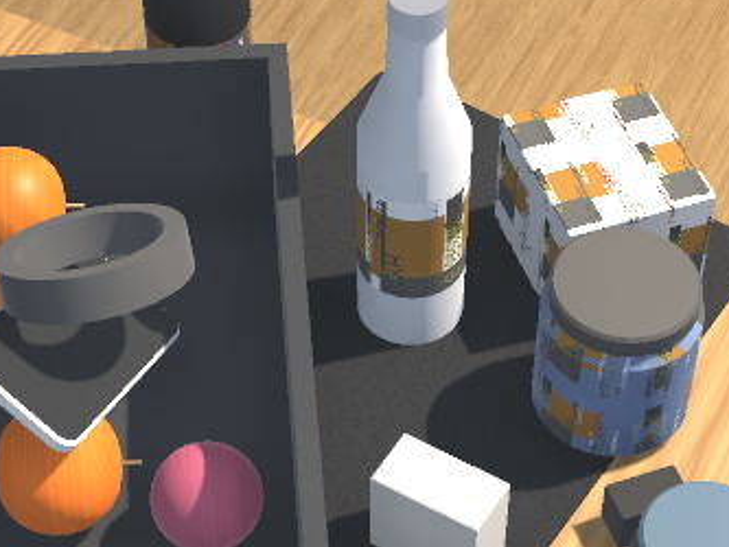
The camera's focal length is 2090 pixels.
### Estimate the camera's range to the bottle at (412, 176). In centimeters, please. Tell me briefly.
106.8 cm, roughly.

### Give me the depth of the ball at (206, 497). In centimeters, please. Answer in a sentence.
I'd say 103.4 cm.

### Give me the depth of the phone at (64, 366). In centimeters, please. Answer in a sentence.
I'd estimate 105.7 cm.

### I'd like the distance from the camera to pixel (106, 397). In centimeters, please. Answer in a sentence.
I'd say 106.1 cm.

